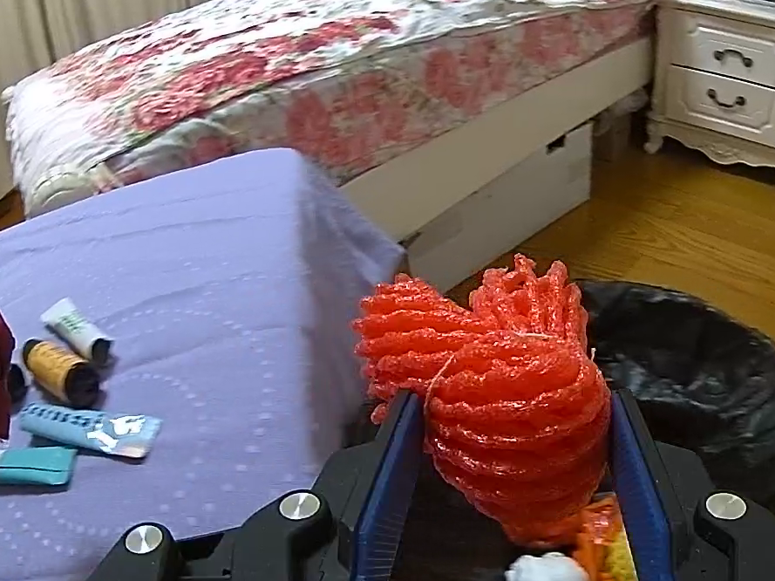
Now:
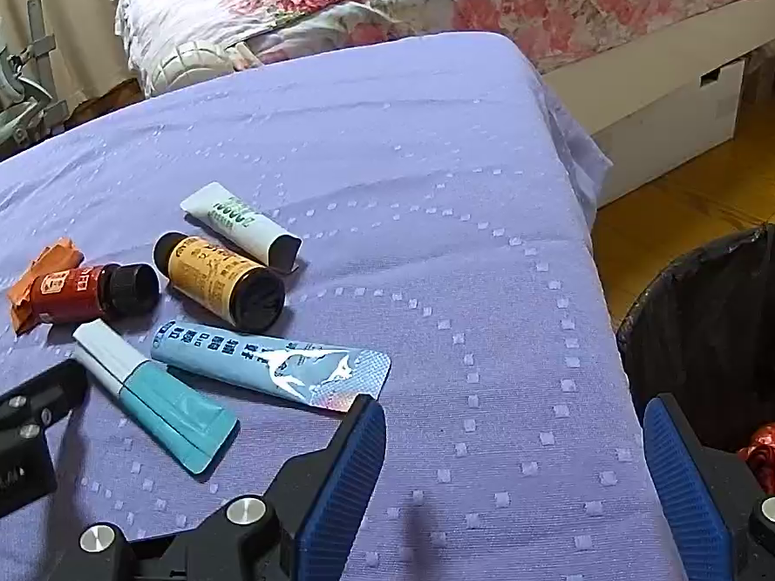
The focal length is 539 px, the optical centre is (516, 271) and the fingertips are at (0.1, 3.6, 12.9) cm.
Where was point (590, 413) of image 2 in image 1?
[271, 449]
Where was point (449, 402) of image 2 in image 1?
[187, 447]
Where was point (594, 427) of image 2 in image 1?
[272, 459]
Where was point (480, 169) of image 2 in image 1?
[237, 277]
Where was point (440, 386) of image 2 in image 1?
[184, 436]
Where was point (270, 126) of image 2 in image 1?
[108, 247]
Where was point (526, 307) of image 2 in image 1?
[243, 379]
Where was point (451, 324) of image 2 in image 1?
[196, 395]
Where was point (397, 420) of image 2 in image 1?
[157, 461]
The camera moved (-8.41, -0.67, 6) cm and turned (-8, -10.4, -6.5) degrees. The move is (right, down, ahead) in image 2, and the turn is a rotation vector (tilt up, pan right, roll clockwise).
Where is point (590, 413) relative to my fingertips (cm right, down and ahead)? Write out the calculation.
Match in image 1: (271, 449)
Lens distortion: too large to triangulate
Estimated depth ≈ 14.3 cm
Right of the camera = (x - centre x) * depth / focal length = (590 - 516) * 14.3 / 539 = 2.0 cm
Down from the camera = (y - centre y) * depth / focal length = (413 - 271) * 14.3 / 539 = 3.8 cm
From the fingertips = (right, down, depth) - fingertips = (2.0, 3.8, 14.3) - (0.1, 3.6, 12.9) = (1.9, 0.2, 1.4) cm
Between the fingers? maybe
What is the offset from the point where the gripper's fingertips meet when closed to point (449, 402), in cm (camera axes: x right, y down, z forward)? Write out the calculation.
Match in image 1: (187, 447)
Lens distortion: too large to triangulate
Estimated depth ≈ 14.9 cm
Right of the camera = (x - centre x) * depth / focal length = (449 - 516) * 14.9 / 539 = -1.9 cm
Down from the camera = (y - centre y) * depth / focal length = (402 - 271) * 14.9 / 539 = 3.6 cm
From the fingertips = (right, down, depth) - fingertips = (-1.9, 3.6, 14.9) - (0.1, 3.6, 12.9) = (-2.0, 0.0, 2.0) cm
Between the fingers? no
